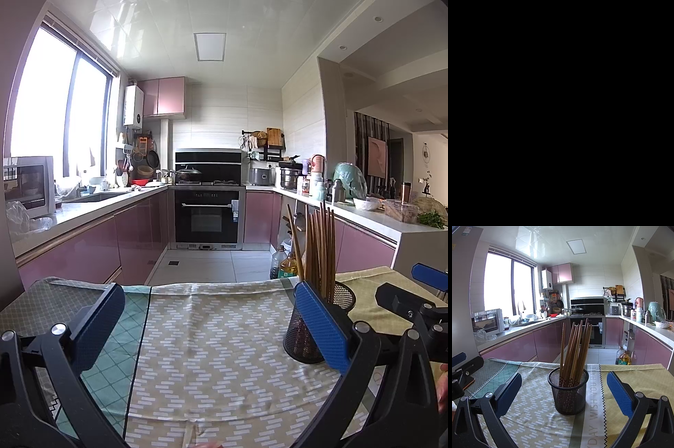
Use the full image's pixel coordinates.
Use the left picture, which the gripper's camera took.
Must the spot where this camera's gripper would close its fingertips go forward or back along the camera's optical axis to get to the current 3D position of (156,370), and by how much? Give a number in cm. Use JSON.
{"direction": "forward", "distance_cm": 8.9}

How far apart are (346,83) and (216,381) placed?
3352 millimetres

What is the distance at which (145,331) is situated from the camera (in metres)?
0.29

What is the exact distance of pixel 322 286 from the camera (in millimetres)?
271

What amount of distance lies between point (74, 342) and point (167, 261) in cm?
228.8

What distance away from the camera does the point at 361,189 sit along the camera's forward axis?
1.52 m

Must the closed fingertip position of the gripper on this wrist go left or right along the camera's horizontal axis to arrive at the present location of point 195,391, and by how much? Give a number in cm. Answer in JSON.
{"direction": "left", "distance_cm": 2.1}

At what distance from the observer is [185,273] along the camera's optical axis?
200.4cm

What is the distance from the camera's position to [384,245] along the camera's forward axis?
68.9 centimetres

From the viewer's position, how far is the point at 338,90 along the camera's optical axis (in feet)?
5.14

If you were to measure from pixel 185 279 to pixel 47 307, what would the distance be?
1654mm

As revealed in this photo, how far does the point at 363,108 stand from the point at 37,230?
4339 mm

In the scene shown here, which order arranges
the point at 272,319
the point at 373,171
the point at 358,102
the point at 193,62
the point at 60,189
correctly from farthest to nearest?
the point at 373,171 > the point at 358,102 > the point at 193,62 > the point at 60,189 > the point at 272,319

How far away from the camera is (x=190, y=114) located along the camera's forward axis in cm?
272.1

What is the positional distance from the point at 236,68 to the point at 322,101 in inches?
47.56

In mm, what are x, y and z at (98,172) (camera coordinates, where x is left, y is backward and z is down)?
(1390, -2015, -578)

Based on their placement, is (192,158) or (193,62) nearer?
(193,62)

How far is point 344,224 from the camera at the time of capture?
40.42 inches

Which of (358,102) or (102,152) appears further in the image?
(358,102)

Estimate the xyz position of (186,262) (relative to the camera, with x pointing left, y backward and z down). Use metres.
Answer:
(0.405, -2.246, 0.424)

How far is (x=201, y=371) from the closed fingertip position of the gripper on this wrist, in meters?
0.19

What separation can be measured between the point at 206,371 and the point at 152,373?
7.2 cm

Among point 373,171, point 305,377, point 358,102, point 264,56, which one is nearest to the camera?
point 305,377

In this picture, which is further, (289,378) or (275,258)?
(275,258)

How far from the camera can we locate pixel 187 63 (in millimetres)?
1960

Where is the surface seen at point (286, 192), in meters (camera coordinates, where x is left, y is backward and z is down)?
(-0.602, -1.987, -0.301)

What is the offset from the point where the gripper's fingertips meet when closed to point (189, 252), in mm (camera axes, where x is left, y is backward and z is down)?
(403, -2393, 309)
